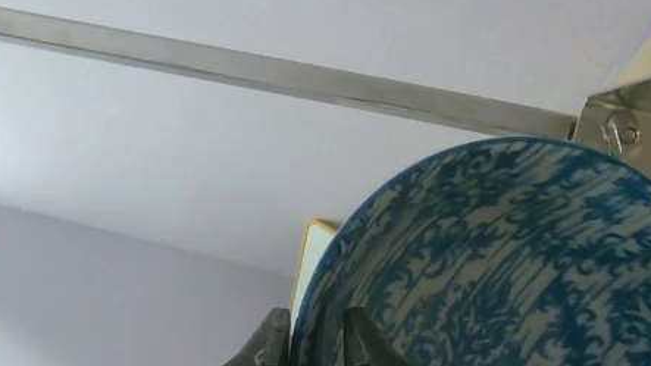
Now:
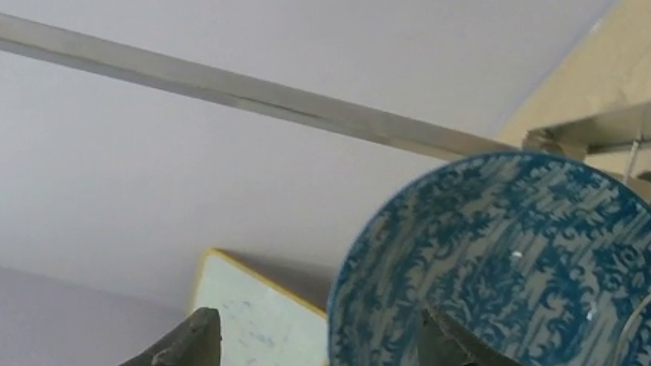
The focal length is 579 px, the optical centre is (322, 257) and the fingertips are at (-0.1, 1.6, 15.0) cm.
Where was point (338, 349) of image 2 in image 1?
[306, 360]
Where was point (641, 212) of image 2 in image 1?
out of view
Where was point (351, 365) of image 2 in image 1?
out of view
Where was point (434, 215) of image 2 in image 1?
[436, 216]
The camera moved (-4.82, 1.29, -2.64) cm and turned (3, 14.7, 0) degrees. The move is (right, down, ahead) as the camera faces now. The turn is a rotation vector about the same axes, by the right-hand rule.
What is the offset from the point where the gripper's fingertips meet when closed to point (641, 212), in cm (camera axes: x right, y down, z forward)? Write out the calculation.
Match in image 1: out of view, so can't triangulate
Depth ≈ 17.8 cm
Right of the camera = (x − centre x) × depth ÷ focal length = (641 − 322) × 17.8 ÷ 579 = 9.8 cm
Down from the camera = (y − centre y) × depth ÷ focal length = (212 − 257) × 17.8 ÷ 579 = -1.4 cm
Offset = (right, down, depth) − fingertips = (9.8, -1.4, 17.8) − (-0.1, 1.6, 15.0) = (9.9, -3.0, 2.8) cm
Between the fingers? no
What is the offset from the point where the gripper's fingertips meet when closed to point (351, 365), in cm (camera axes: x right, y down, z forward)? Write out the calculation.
Match in image 1: out of view, so can't triangulate
Depth ≈ 19.3 cm
Right of the camera = (x − centre x) × depth ÷ focal length = (351 − 322) × 19.3 ÷ 579 = 1.0 cm
Down from the camera = (y − centre y) × depth ÷ focal length = (365 − 257) × 19.3 ÷ 579 = 3.6 cm
Offset = (right, down, depth) − fingertips = (1.0, 3.6, 19.3) − (-0.1, 1.6, 15.0) = (1.1, 2.0, 4.3) cm
Between the fingers? no
